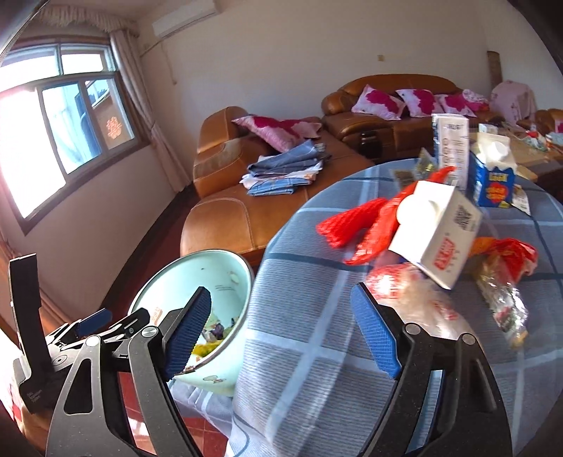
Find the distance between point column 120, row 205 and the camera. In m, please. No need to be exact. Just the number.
1.56
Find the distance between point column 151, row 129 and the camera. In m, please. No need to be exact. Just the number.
2.02
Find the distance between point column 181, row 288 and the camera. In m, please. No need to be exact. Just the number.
0.37
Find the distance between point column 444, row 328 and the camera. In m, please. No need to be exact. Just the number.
0.11
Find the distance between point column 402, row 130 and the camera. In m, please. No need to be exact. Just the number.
1.48
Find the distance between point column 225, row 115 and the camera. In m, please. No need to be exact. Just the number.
1.41
